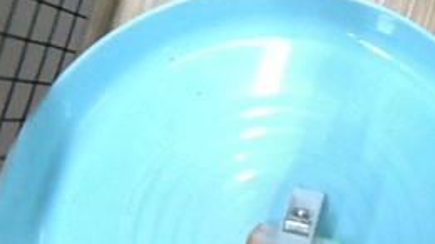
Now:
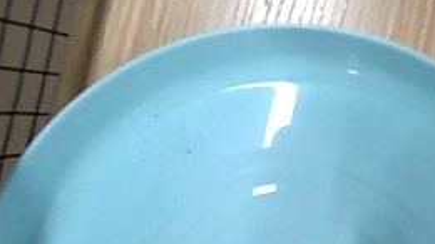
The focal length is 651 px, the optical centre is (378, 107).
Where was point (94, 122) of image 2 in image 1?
[120, 59]
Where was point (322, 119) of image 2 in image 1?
[317, 73]
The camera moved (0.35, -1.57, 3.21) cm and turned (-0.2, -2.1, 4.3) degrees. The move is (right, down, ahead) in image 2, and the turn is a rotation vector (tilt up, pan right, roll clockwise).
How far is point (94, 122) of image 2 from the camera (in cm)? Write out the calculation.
Match in image 1: (120, 59)
Lens distortion: small
With the camera's turn undone = (120, 59) rotated by (0.2, 2.1, -4.3) degrees = (144, 76)
Disparity in x = 144 − 94 = 50 px
Pixels from centre = 144 − 378 = -234 px
Depth = (focal length × move right − pixels from centre × move ahead) / disparity = (651 × 0.35 − (-234) × 3.21) / 50 = (227.85 − (-751.14)) / 50 = 978.99 / 50 = 19.6 cm
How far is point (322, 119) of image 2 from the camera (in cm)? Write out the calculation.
Match in image 1: (317, 73)
Lens distortion: small
With the camera's turn undone = (317, 73) rotated by (0.2, 2.1, -4.3) degrees = (339, 75)
Disparity in y = 75 − 119 = -44 px
Pixels from centre = 75 − 107 = -32 px
Depth = (focal length × move down − pixels from centre × move ahead) / disparity = (651 × (-1.57) − (-32) × 3.21) / (-44) = (-1022.07 − (-102.72)) / (-44) = -919.35 / (-44) = 20.9 cm
